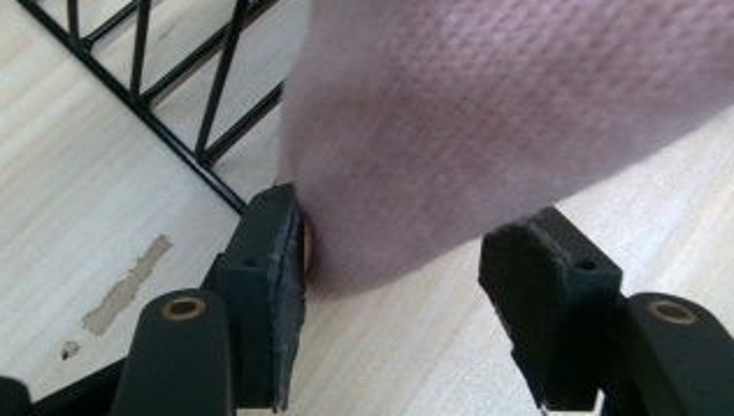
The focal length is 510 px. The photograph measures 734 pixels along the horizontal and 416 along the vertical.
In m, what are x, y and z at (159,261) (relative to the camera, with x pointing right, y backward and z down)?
(-0.073, -0.175, 0.019)

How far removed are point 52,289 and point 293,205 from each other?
12.5 centimetres

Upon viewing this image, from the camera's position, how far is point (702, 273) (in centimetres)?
20.0

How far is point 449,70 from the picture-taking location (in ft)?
0.206

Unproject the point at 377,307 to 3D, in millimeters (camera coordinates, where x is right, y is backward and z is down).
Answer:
(4, -182, 36)

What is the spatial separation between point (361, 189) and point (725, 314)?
182 millimetres

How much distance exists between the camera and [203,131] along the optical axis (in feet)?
0.531

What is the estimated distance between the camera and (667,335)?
6.4 centimetres

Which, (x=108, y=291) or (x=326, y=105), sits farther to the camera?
(x=108, y=291)

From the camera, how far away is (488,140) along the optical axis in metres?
0.067

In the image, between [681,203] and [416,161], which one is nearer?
[416,161]

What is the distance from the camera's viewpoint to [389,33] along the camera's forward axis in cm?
6.6

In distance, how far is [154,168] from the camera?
18.1 centimetres

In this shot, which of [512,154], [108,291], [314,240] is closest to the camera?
[512,154]

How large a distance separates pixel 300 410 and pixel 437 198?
0.120 m

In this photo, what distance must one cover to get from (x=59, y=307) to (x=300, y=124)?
12.9 cm

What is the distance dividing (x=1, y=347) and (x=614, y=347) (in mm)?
183

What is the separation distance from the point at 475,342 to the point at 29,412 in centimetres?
15.2

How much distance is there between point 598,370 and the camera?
0.256 feet

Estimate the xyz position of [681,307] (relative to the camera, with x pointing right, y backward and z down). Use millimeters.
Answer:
(43, -70, 14)

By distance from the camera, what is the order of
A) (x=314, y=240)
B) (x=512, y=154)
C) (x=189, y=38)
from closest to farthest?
1. (x=512, y=154)
2. (x=314, y=240)
3. (x=189, y=38)

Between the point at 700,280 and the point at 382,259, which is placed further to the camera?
the point at 700,280

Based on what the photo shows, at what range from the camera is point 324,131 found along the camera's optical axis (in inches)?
3.46
